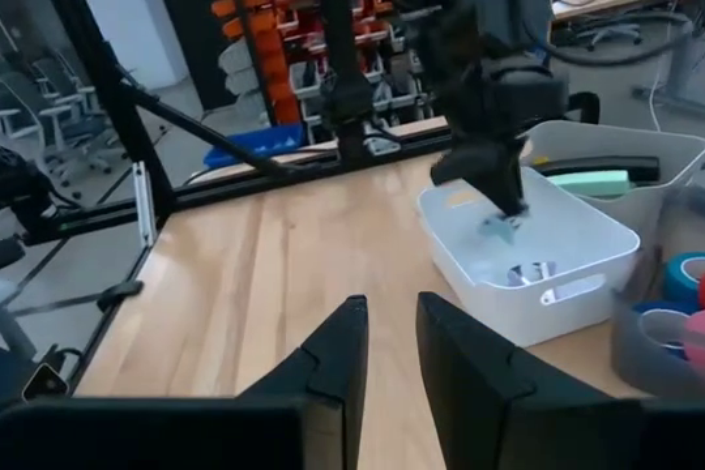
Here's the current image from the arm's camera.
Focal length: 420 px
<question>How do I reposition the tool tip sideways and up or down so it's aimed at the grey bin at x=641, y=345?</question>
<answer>0.20 m to the right, then 0.13 m down</answer>
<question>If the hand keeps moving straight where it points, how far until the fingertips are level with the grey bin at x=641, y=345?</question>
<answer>0.16 m</answer>
